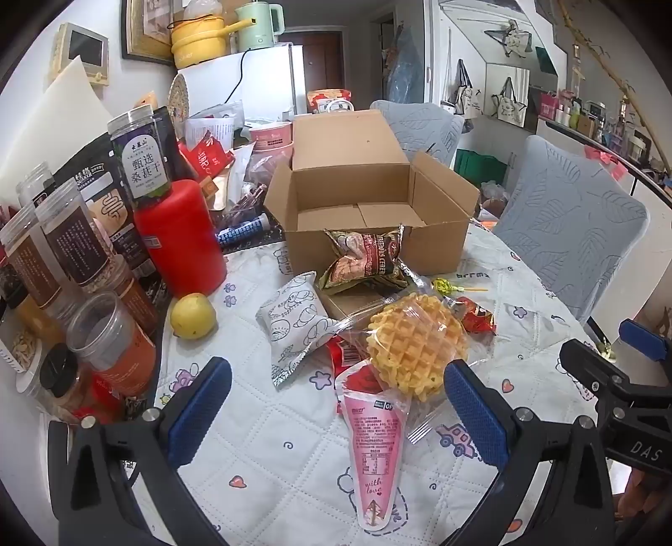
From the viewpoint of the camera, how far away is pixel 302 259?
1.001ft

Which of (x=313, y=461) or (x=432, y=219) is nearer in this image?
(x=313, y=461)

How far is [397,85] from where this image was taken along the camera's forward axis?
64.81 inches

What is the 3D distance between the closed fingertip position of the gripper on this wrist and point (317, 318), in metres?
0.106

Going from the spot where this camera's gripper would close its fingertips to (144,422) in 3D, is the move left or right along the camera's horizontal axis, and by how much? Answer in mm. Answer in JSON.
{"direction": "left", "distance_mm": 60}

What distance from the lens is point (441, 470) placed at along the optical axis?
16.8 centimetres

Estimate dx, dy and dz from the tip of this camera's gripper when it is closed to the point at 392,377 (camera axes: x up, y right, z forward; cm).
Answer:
(-3.7, 4.4, 5.6)

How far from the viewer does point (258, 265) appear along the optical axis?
14.91 inches

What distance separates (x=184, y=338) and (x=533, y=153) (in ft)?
2.955

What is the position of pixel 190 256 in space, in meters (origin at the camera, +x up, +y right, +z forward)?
(0.036, -0.186, 0.296)

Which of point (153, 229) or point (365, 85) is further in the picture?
point (365, 85)

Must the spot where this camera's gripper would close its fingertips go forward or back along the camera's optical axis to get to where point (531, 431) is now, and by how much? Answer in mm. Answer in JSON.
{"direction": "back", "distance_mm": 80}

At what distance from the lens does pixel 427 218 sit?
0.432 metres

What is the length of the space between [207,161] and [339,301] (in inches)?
17.53

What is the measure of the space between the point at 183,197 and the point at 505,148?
7.993 feet

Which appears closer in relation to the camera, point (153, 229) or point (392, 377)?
point (392, 377)

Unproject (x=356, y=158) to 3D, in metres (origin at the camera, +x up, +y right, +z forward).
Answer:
(0.245, 0.042, 0.461)

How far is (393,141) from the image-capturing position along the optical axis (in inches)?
19.32

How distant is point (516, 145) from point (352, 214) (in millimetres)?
2087

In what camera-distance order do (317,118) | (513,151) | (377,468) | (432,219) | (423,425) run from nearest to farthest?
1. (377,468)
2. (423,425)
3. (432,219)
4. (317,118)
5. (513,151)

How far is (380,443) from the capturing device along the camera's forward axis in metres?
0.179

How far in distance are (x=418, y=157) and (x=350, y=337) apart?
0.383 m

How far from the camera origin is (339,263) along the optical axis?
0.260 metres

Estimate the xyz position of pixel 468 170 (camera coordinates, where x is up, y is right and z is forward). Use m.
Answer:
(0.998, 1.166, 1.881)

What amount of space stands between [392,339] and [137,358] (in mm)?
253

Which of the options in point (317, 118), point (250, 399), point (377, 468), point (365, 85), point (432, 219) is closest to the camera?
point (377, 468)

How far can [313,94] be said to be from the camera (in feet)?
2.518
